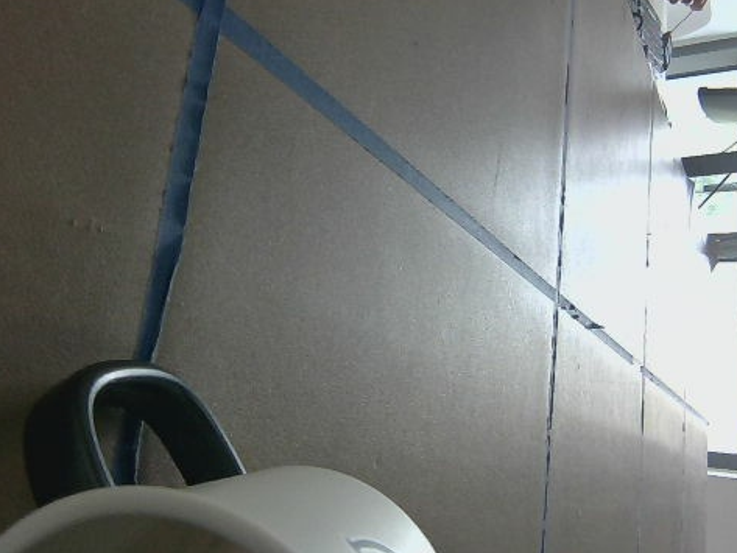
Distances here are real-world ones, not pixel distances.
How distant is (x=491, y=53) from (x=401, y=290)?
7.43 inches

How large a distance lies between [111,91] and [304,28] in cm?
10.1

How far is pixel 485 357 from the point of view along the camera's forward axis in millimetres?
433

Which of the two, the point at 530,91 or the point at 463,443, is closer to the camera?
the point at 463,443

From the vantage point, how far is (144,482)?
20.3cm

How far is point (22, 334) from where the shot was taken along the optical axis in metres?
0.173

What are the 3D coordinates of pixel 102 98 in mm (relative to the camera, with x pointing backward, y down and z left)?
(-194, -48, 72)

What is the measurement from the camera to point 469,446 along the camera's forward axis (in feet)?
1.347

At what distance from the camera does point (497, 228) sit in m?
0.454

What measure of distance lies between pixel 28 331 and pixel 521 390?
370 mm

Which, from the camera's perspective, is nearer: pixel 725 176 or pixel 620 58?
pixel 620 58

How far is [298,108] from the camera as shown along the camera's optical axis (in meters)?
0.271

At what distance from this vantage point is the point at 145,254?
206 millimetres

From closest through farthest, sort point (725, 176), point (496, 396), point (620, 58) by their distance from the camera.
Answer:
point (496, 396), point (620, 58), point (725, 176)

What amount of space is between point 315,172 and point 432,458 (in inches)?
6.63

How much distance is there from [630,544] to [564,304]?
355mm

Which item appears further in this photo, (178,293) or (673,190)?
(673,190)

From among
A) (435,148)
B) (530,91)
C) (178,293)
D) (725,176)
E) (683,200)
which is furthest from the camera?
(725,176)

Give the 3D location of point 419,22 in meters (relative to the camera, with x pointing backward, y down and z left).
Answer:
(-0.361, -0.127, -0.026)

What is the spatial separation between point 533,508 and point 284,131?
1.172ft

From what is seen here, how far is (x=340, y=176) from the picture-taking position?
11.63 inches

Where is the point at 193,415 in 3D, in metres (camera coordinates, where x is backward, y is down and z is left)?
(-0.199, 0.038, 0.048)

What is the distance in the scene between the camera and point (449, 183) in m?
0.391
